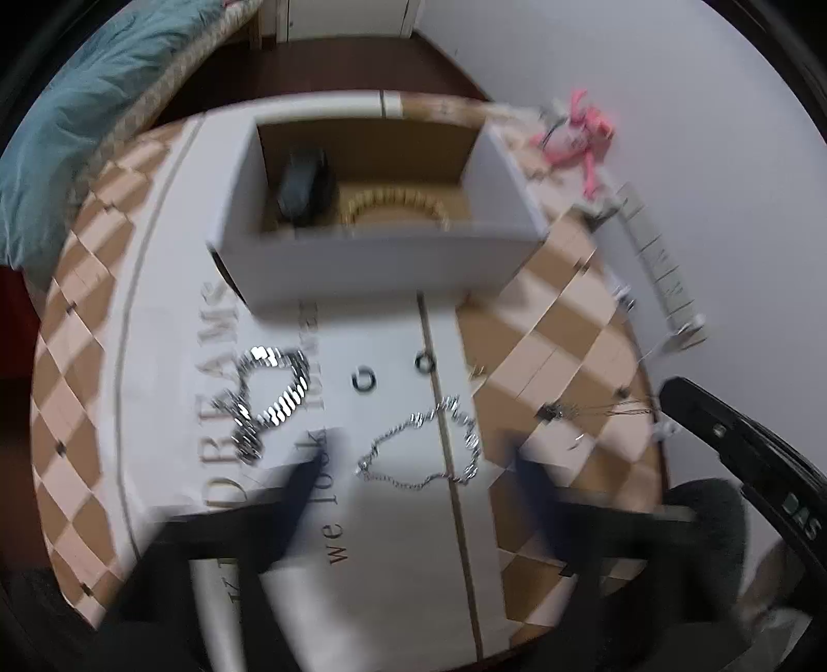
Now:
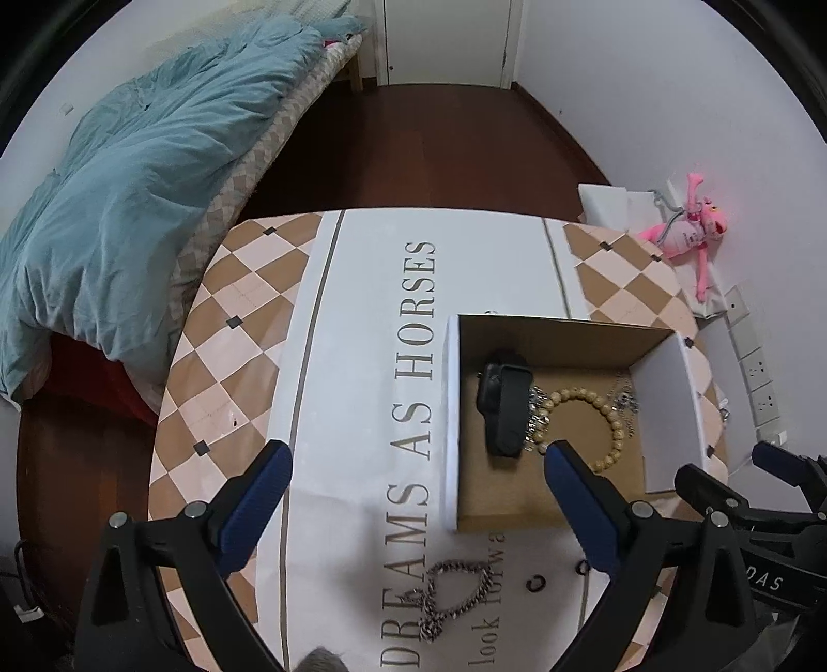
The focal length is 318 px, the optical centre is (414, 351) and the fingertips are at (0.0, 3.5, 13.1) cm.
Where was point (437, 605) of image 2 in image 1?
[251, 412]
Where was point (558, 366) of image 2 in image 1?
[374, 177]
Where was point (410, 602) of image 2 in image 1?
[225, 412]
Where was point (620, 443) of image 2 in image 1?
[446, 229]
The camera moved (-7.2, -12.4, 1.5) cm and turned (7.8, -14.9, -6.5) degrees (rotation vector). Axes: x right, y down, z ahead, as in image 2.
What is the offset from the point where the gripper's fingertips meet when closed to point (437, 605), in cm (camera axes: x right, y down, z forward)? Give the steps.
In image 1: (251, 412)
Lens distortion: too large to triangulate
Depth by eye: about 16.7 cm
Right of the camera: about 1.5 cm
Down from the camera: about 17.6 cm
Offset = (right, down, depth) - fingertips = (1.5, 17.6, 16.7) - (0.0, 3.5, 13.1) = (1.5, 14.1, 3.6) cm
Is that point where the fingertips would close? no
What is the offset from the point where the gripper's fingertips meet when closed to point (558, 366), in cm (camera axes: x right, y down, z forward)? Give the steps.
In image 1: (374, 177)
Lens distortion: too large to triangulate
Depth by eye: about 23.6 cm
Right of the camera: about 11.5 cm
Down from the camera: about 1.2 cm
Offset = (right, down, depth) - fingertips = (11.5, 1.2, 23.6) - (0.0, 3.5, 13.1) = (11.5, -2.3, 10.5) cm
Is that point where the fingertips would close? no
